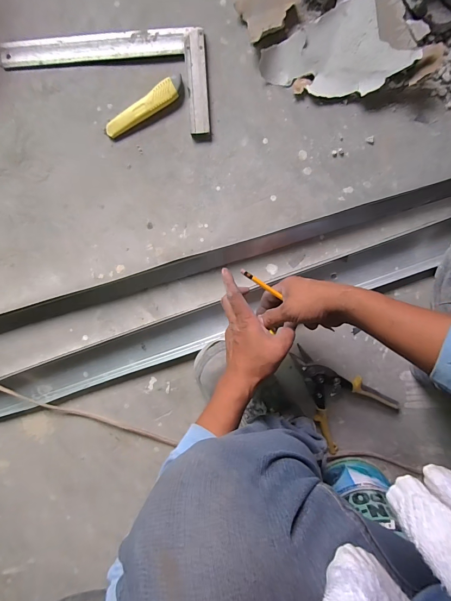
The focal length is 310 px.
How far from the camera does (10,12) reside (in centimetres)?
51.8

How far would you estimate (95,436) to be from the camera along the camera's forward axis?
64.4cm

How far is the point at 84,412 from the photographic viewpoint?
63.7 centimetres

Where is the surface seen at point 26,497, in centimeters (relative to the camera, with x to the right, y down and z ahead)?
(-42.3, 41.8, 65.8)

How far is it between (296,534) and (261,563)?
28mm

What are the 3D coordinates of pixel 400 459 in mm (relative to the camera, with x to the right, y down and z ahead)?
(359, 328, 637)

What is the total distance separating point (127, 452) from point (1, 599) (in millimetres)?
491

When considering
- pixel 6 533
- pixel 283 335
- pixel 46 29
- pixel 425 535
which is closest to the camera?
pixel 425 535

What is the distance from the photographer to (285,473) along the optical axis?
22.9 cm

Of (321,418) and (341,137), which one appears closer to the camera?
(341,137)

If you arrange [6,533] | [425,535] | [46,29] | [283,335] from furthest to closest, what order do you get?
[6,533], [46,29], [283,335], [425,535]

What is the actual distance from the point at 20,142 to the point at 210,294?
1.428ft

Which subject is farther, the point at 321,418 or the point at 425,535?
the point at 321,418

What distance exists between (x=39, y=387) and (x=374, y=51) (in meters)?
0.855

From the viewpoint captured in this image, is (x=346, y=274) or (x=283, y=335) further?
(x=346, y=274)

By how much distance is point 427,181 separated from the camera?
0.540m

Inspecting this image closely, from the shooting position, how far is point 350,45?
19.03 inches

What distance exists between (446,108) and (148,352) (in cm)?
68.1

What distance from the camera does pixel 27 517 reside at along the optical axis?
0.666m

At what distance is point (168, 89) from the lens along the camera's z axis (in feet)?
1.685

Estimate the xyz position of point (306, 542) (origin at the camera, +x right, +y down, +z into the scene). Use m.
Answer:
(0.046, 0.139, 0.178)

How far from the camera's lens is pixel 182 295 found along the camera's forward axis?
1.931ft

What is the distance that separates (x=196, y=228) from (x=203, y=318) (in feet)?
0.561
